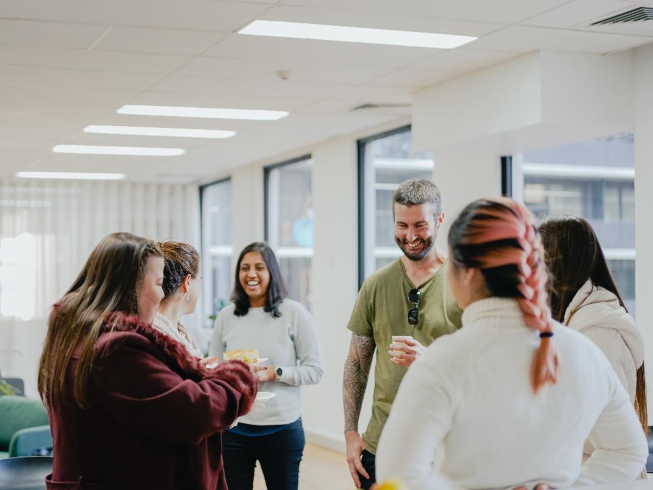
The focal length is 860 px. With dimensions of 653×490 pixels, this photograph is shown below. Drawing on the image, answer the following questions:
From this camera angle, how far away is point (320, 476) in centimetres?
620

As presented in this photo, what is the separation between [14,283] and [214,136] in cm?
440

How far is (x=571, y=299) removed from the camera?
7.23 feet

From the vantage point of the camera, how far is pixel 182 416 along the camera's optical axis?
1927mm

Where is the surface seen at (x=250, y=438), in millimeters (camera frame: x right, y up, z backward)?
(-314, -795, -3538)

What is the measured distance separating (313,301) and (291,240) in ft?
2.93

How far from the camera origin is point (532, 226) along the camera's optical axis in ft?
4.91

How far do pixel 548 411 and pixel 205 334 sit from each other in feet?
29.4

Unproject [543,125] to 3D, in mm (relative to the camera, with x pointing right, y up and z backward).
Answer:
(1061, 582, -4237)

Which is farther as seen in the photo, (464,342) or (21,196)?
(21,196)

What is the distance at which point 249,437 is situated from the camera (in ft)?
11.6

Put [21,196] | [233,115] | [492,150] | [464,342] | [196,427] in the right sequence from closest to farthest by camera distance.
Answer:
[464,342]
[196,427]
[492,150]
[233,115]
[21,196]

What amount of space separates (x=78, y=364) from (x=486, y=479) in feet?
3.17

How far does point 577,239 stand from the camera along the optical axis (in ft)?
7.17

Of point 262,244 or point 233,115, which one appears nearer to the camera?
point 262,244

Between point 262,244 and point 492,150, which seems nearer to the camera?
point 262,244

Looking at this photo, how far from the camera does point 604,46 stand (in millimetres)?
4105

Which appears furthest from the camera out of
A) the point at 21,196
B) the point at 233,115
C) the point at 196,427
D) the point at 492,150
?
the point at 21,196

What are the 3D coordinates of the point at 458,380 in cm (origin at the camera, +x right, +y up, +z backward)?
(21, -22, -139)

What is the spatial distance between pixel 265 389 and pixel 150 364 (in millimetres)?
1819

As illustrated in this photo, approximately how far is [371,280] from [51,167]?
669 cm

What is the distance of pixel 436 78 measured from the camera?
481 cm

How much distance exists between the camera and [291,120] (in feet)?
20.3
